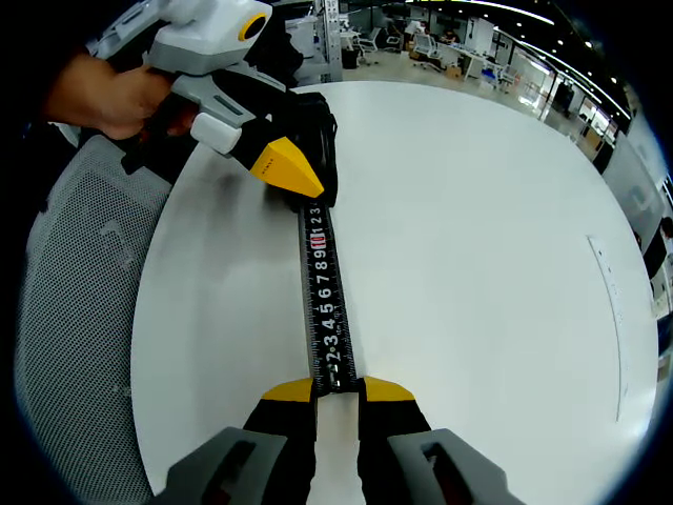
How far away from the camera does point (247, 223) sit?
17.9 centimetres

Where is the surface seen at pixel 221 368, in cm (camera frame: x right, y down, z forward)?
(-8.3, 7.1, 12.9)

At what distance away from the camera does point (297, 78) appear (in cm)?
69.9

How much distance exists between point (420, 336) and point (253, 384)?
113 millimetres

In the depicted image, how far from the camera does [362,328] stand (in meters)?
0.137

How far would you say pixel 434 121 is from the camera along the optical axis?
9.55 inches

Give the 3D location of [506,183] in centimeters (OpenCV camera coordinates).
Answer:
(18.9, -9.5, 18.7)

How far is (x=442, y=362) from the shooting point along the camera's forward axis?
12.4 cm

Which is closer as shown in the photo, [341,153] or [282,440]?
[282,440]

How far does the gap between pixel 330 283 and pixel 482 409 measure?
0.449 ft

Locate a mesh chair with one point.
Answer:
(79,305)

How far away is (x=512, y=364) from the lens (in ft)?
0.379

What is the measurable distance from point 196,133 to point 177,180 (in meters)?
0.166

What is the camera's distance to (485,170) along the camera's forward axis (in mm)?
195

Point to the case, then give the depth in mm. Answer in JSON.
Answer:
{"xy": [311, 147], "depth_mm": 148}

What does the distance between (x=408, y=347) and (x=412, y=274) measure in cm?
5.1

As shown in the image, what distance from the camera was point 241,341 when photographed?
0.137 m

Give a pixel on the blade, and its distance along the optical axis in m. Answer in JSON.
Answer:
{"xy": [325, 305], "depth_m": 0.123}

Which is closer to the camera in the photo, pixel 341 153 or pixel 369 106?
pixel 341 153

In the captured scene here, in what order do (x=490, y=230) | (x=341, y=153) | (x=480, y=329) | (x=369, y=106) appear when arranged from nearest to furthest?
(x=480, y=329), (x=490, y=230), (x=341, y=153), (x=369, y=106)
